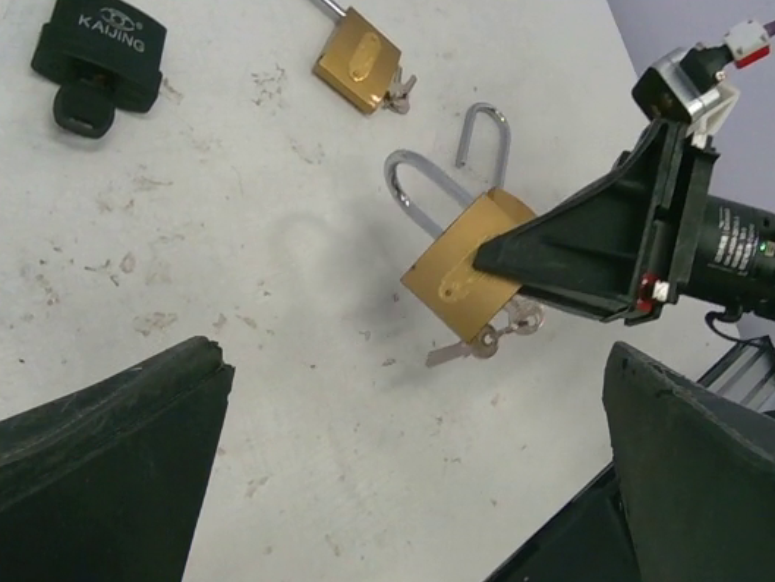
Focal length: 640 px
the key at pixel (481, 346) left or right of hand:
Right
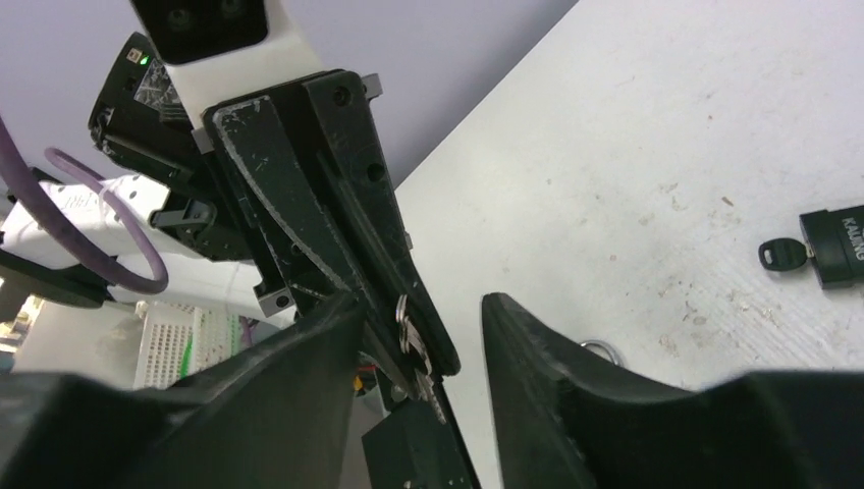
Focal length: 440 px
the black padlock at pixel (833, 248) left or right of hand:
Right
